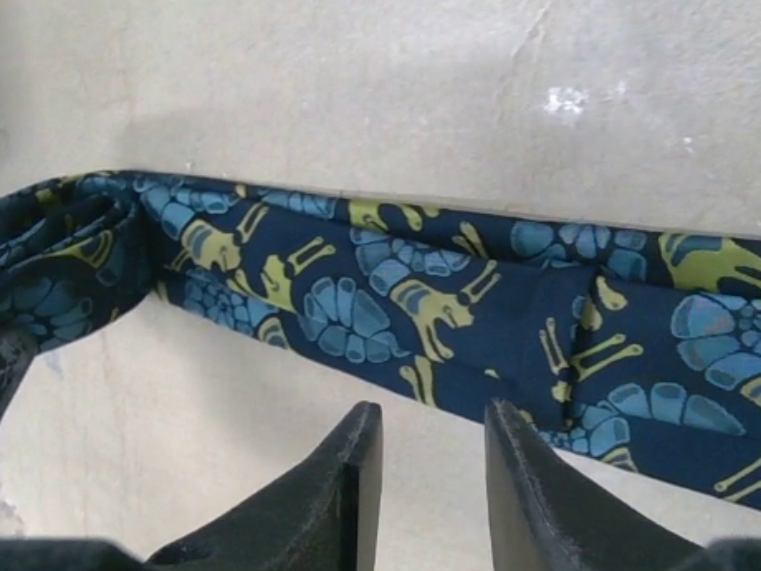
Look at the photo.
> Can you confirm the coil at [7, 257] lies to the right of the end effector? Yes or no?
no
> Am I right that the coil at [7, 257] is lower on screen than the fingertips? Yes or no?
no
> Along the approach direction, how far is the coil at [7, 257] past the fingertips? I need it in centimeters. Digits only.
8.6
